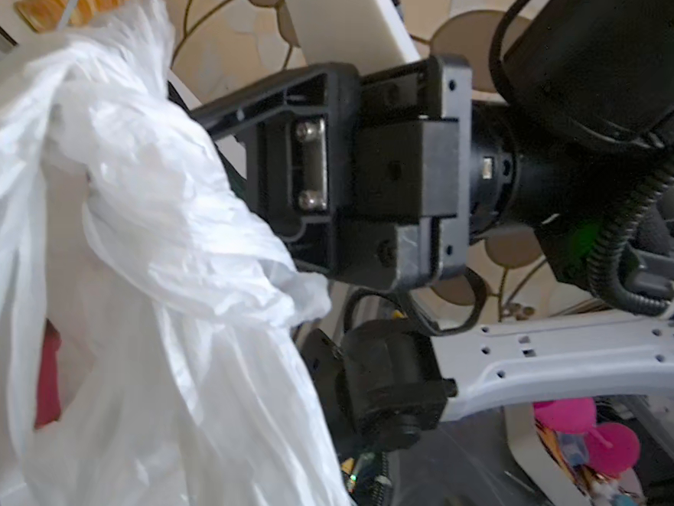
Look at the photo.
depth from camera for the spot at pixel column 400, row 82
16.9cm
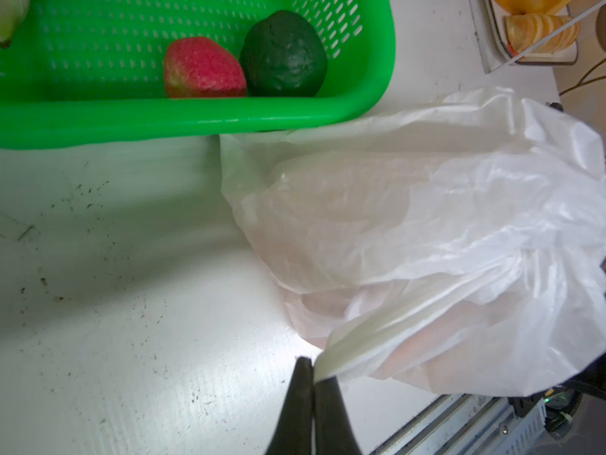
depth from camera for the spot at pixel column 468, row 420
29.3cm
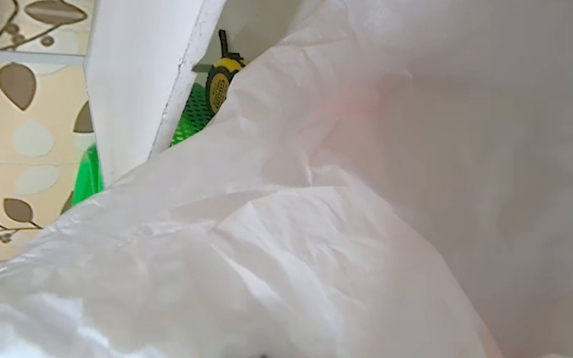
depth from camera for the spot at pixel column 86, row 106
71.1cm
